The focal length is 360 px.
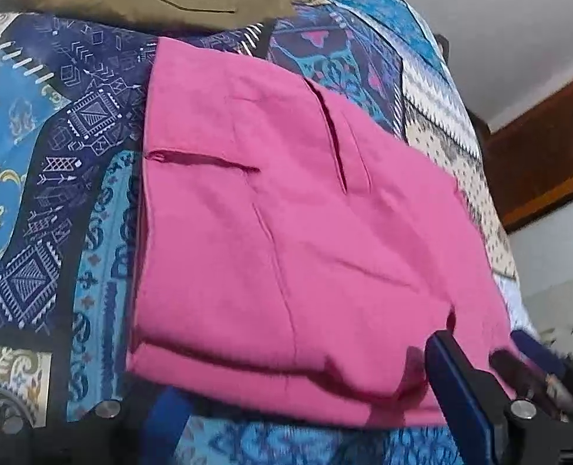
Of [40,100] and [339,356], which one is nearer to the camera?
[339,356]

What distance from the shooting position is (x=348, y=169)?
182 mm

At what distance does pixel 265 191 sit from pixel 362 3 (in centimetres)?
52.8

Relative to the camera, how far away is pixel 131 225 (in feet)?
0.458

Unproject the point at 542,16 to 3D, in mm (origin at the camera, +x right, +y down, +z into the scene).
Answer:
(1394, -1246, 1369)

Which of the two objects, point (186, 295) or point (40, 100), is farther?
point (40, 100)

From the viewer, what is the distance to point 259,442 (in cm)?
10.3

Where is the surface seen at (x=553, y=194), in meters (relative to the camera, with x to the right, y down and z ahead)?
(1.081, -0.166, 1.178)

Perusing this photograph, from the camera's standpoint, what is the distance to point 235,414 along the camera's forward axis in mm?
106

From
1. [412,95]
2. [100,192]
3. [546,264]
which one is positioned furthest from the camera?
[546,264]

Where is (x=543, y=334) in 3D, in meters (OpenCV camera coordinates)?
(0.755, 0.300, 0.842)

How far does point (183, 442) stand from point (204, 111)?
0.456ft

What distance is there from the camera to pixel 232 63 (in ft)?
0.642

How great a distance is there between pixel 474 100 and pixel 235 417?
2.517 metres

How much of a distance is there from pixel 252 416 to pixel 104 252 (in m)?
0.082

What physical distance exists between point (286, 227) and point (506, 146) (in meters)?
2.509

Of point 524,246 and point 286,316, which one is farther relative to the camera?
point 524,246

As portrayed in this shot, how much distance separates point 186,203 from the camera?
127 mm

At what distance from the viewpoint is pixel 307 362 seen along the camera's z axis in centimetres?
11.0

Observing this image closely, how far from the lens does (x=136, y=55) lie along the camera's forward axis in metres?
0.238

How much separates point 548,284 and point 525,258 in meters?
0.166

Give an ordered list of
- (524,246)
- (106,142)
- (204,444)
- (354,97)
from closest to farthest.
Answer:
(204,444) → (106,142) → (354,97) → (524,246)

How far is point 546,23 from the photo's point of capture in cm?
141.0
